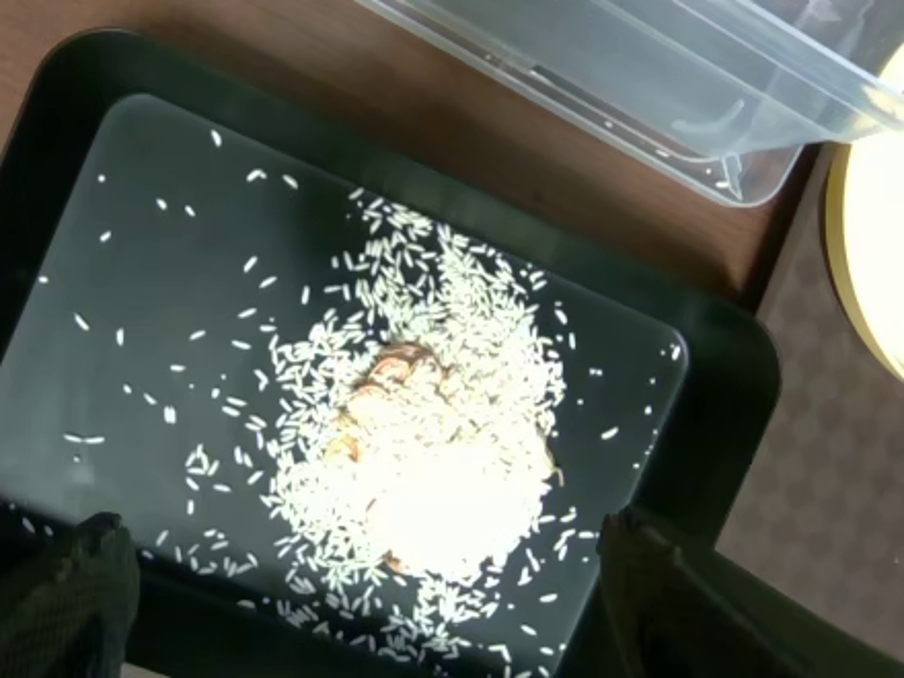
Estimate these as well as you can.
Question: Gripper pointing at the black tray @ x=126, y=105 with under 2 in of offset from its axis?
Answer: no

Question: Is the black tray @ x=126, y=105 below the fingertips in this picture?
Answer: no

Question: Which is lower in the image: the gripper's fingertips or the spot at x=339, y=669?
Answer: the spot at x=339, y=669

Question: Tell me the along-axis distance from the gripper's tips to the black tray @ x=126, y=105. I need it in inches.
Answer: ~7 in

